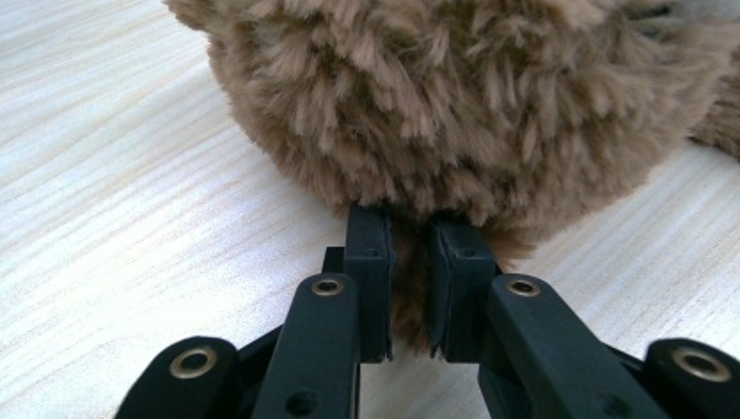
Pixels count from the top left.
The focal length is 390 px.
[request] Tell me how far into the scene point (673, 123) sits, measured from the camera. Answer in centimetres.
[reply] 7.2
[request] Point (668, 114): more than 10 cm from the lens or not? Reply YES or NO.
[reply] NO
[request] What distance is there between point (668, 114) and point (275, 118)? Answer in centimetres.
[reply] 7.6
